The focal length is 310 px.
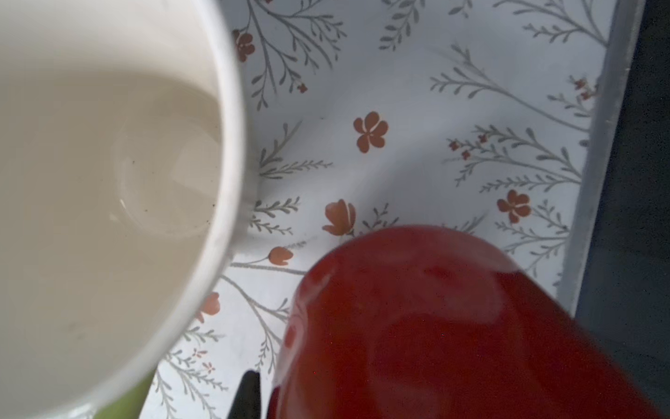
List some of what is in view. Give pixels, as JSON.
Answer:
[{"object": "red mug", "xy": [449, 362]}]

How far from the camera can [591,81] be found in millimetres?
167

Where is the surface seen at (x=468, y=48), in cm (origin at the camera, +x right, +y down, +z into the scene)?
(5.8, -6.8, 15.6)

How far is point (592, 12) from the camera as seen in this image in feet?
0.543

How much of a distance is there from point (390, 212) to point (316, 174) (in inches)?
1.50

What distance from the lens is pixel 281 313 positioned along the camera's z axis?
146mm

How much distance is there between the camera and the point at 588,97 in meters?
0.167

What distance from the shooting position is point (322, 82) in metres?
0.145

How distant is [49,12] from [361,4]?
0.126 m

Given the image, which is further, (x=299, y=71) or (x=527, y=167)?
(x=527, y=167)

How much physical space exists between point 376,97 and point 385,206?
0.154 ft

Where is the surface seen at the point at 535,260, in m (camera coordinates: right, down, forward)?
(0.090, 0.022, 0.166)

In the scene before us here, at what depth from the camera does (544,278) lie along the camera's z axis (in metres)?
0.167

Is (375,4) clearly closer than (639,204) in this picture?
Yes

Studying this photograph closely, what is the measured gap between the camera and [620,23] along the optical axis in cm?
17.0

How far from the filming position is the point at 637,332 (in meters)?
0.189

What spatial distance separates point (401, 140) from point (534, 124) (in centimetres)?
6.1

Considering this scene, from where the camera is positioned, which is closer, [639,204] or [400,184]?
[400,184]
